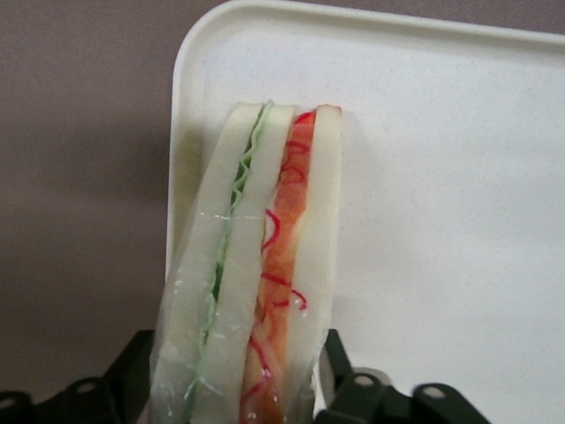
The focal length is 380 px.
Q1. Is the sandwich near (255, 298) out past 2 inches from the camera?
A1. Yes.

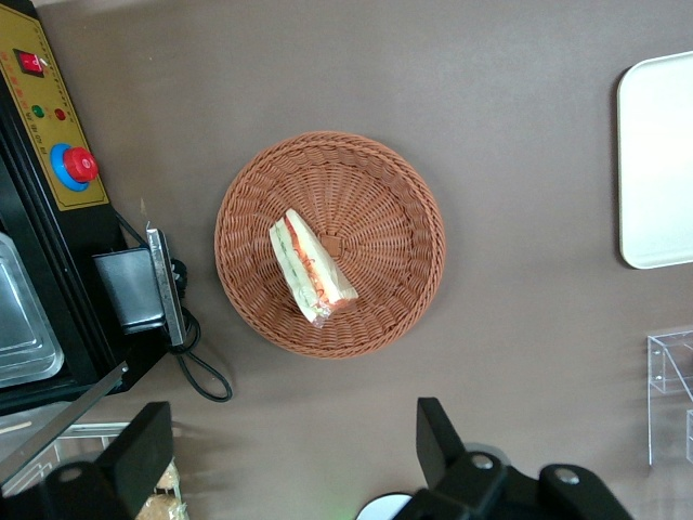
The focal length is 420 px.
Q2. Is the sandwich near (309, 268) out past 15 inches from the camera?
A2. Yes.

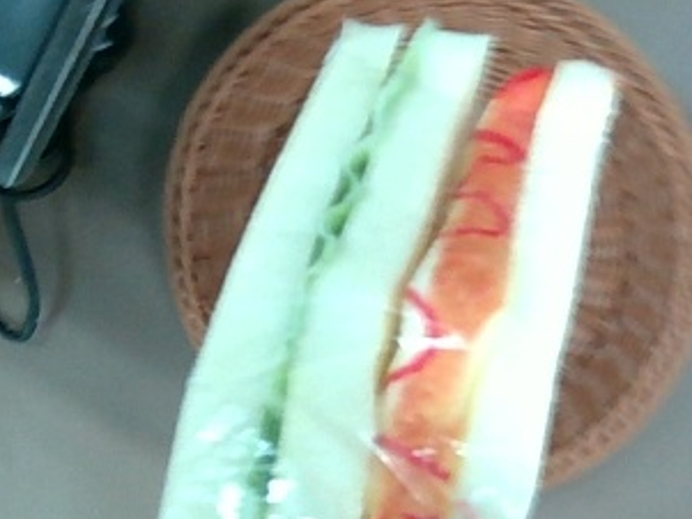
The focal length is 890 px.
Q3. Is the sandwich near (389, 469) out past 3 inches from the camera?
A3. Yes.

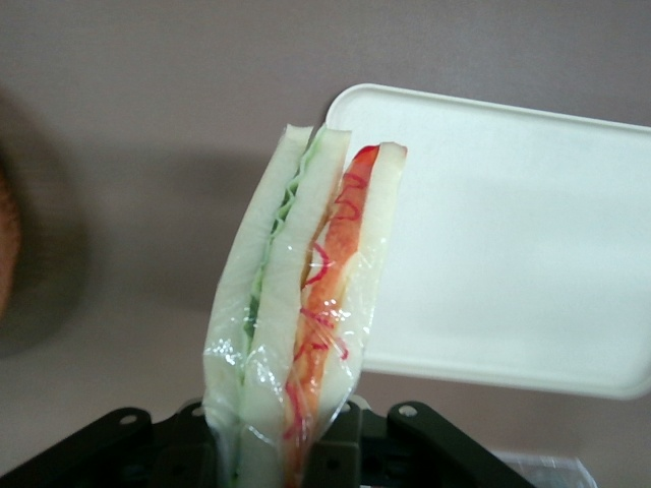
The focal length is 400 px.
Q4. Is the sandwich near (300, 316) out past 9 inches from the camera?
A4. No.

